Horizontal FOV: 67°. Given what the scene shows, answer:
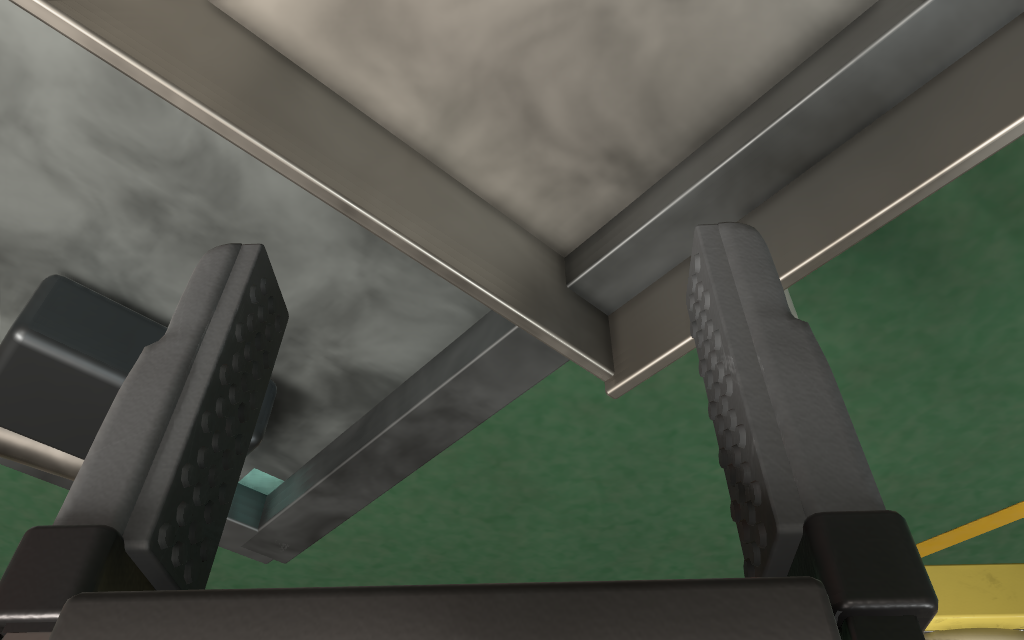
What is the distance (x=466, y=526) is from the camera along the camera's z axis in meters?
2.26

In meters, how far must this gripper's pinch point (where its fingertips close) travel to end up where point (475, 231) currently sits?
0.22

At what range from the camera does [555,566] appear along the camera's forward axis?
2417mm

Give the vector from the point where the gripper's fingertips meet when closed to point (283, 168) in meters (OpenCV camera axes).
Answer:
(-0.080, -0.048, 0.158)

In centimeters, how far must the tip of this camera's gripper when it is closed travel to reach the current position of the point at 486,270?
20.9

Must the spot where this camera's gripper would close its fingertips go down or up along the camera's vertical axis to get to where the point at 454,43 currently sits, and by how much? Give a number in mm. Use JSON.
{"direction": "up", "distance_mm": 105}

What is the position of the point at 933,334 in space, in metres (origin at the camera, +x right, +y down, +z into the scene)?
(0.919, 0.032, 1.687)

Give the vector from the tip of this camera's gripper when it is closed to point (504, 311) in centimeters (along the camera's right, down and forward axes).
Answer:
(0.2, 0.4, 20.8)

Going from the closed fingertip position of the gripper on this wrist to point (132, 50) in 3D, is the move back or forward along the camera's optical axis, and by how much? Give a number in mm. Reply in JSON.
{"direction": "forward", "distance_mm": 131}

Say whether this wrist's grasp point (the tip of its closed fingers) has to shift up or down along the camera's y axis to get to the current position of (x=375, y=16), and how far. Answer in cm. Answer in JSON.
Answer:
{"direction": "up", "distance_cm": 11.4}

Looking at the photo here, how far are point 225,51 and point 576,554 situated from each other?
2.25 metres

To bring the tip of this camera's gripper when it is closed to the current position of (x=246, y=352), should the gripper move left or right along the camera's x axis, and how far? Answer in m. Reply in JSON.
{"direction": "left", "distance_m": 0.035}

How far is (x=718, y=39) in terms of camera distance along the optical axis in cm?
31.6

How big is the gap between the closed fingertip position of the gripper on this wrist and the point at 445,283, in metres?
0.29

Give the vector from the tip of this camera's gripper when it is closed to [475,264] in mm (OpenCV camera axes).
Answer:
(-11, -16, 205)

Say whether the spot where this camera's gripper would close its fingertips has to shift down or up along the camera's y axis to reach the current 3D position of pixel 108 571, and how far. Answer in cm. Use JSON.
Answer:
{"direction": "down", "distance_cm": 3.5}

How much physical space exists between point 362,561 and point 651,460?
3.253 feet

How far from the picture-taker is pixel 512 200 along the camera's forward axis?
0.37 m

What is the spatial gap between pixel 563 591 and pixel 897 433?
211.1cm

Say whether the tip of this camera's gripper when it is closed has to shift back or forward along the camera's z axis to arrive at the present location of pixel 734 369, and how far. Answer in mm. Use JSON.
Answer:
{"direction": "back", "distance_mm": 30}
